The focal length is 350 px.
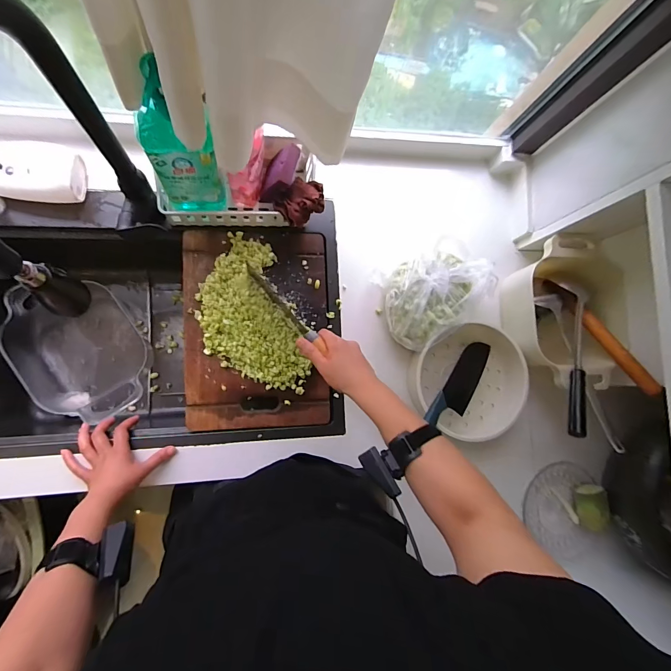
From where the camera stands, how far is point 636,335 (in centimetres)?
68.9

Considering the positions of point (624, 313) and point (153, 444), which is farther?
point (624, 313)

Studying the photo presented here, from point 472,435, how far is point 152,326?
2.381 feet

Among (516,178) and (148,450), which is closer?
(148,450)

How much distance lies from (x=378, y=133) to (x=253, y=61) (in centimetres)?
57.9

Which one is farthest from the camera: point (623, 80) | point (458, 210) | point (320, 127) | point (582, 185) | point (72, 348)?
point (458, 210)

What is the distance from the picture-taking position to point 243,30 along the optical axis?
0.296 meters

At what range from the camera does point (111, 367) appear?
29.24 inches

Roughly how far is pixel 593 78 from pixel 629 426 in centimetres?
60.1

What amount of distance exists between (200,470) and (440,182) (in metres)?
0.808

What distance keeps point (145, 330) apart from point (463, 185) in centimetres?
79.6

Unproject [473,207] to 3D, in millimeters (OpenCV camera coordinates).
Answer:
(313, -290, 836)

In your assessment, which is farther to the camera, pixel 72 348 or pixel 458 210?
pixel 458 210

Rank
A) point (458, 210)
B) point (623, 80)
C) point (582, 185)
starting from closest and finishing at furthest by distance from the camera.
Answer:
point (623, 80) < point (582, 185) < point (458, 210)

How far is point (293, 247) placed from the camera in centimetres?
67.2

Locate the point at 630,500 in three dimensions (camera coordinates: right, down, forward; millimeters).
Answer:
(569, 322, 696)

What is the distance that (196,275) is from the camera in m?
0.624

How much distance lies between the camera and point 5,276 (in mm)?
289

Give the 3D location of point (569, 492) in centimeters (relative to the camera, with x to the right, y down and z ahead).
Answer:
(49.5, 33.8, 76.0)

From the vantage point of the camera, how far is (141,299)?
77.9 cm

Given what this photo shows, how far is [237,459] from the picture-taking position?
0.620 m

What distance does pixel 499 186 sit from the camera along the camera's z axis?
794 mm

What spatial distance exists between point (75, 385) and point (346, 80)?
0.776 m
